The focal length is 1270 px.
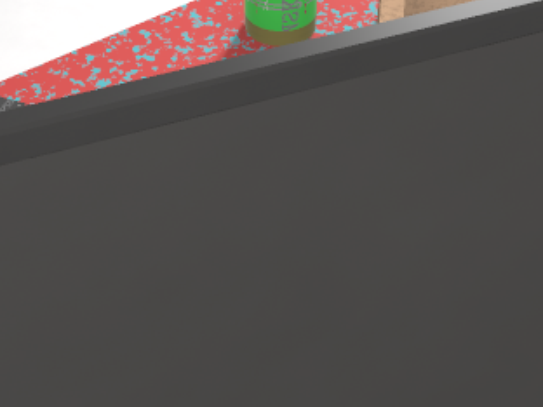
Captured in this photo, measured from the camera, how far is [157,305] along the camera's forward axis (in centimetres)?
33.8

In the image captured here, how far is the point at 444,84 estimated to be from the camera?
324 mm

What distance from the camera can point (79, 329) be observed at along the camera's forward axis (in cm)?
33.3

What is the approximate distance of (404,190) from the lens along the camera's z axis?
0.346 m

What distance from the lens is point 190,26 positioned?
3.475 ft

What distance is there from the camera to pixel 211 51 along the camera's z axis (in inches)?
40.75
